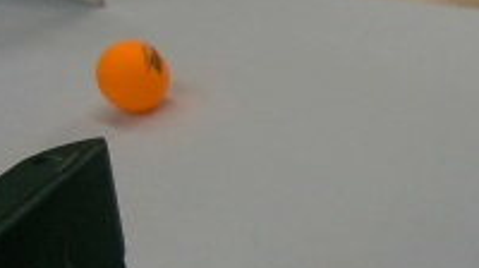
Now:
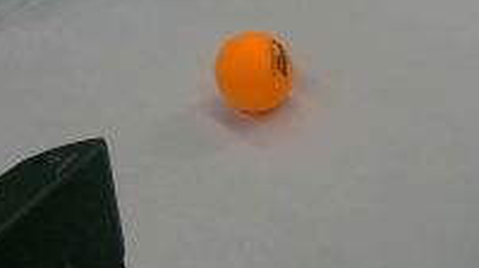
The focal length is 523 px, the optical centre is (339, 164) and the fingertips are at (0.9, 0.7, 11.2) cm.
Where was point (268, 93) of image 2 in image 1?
[146, 90]
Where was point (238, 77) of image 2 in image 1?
[116, 78]
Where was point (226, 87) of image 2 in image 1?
[107, 90]
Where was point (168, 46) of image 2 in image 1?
[57, 83]
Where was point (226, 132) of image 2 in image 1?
[111, 130]
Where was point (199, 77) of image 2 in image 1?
[87, 99]
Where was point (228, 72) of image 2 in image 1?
[107, 76]
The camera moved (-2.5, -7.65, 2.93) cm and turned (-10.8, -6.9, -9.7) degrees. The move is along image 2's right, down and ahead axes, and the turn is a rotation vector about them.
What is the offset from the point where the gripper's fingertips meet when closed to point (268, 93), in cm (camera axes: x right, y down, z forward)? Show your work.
Same point in image 1: (146, 90)
Lens distortion: small
With the camera's turn undone = (146, 90) rotated by (10.8, 6.9, 9.7) degrees = (231, -37)
Shift in y = -37 - 93 = -130 px
Pixels from centre = -37 - 164 = -201 px
Depth = (focal length * move down - pixels from centre * move ahead) / shift = (523 * (-7.65) - (-201) * 2.93) / (-130) = (-4000.95 - (-588.93)) / (-130) = -3412.02 / (-130) = 26.2 cm
Right of the camera = (x - centre x) * depth / focal length = (268 - 339) * 26.2 / 523 = -3.6 cm
Down from the camera = (y - centre y) * depth / focal length = (93 - 164) * 26.2 / 523 = -3.6 cm
Offset = (right, down, depth) - fingertips = (-3.6, -3.6, 26.2) - (0.9, 0.7, 11.2) = (-4.5, -4.3, 15.0) cm
If I closed now, would that point be between the fingertips? no
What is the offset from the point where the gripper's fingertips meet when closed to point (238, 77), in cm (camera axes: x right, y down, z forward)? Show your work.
Same point in image 1: (116, 78)
Lens distortion: small
With the camera's turn undone = (116, 78) rotated by (10.8, 6.9, 9.7) degrees = (203, -54)
Shift in y = -54 - 77 = -131 px
Pixels from centre = -54 - 164 = -218 px
Depth = (focal length * move down - pixels from centre * move ahead) / shift = (523 * (-7.65) - (-218) * 2.93) / (-131) = (-4000.95 - (-638.74)) / (-131) = -3362.21 / (-131) = 25.7 cm
Right of the camera = (x - centre x) * depth / focal length = (238 - 339) * 25.7 / 523 = -5.0 cm
Down from the camera = (y - centre y) * depth / focal length = (77 - 164) * 25.7 / 523 = -4.3 cm
Offset = (right, down, depth) - fingertips = (-5.0, -4.3, 25.7) - (0.9, 0.7, 11.2) = (-5.9, -5.0, 14.5) cm
If I closed now, would that point be between the fingertips? no
